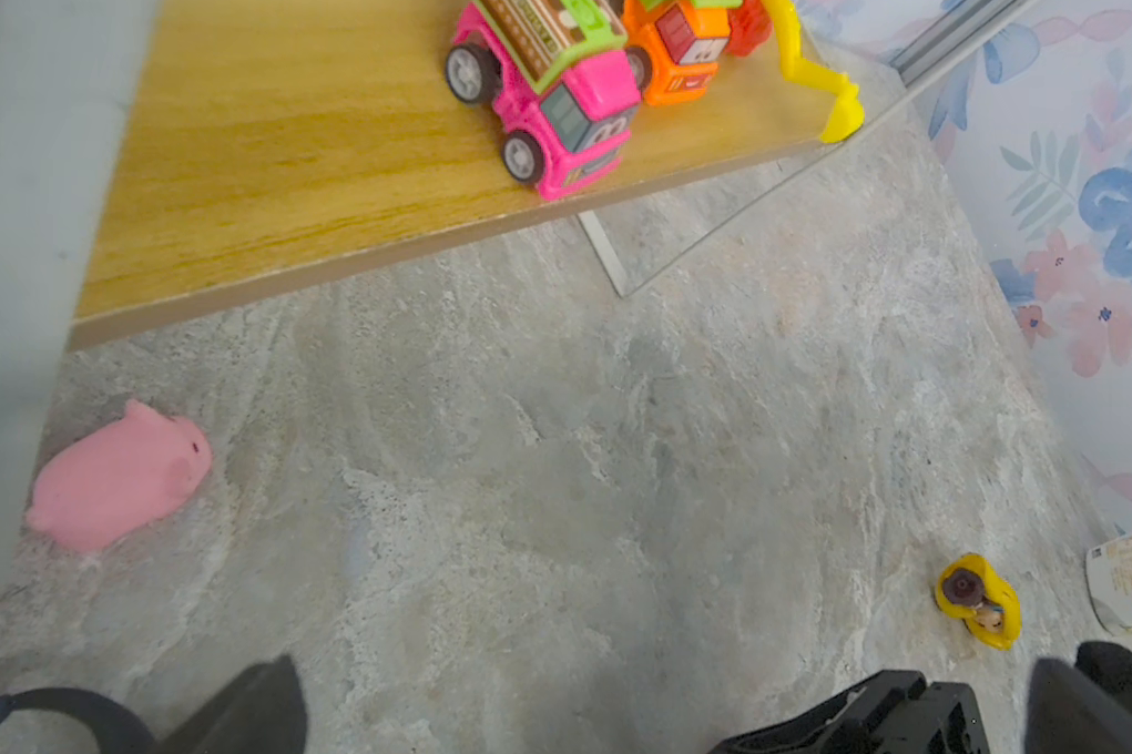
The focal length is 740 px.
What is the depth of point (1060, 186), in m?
0.794
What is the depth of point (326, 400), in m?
0.291
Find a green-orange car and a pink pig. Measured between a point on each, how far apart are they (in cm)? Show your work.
Green-orange car: pixel (662, 7), depth ≈ 21.1 cm
Pink pig: pixel (115, 472), depth ≈ 21.8 cm
Offset in the image plane ≈ 20.3 cm
Depth offset = 21.8 - 21.1 = 0.7 cm
Total distance = √(offset in the image plane² + depth offset²) = √(20.3² + 0.7²) = 20.3 cm
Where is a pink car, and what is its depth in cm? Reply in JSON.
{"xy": [548, 73], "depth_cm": 16.2}
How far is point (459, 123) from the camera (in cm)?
17.3
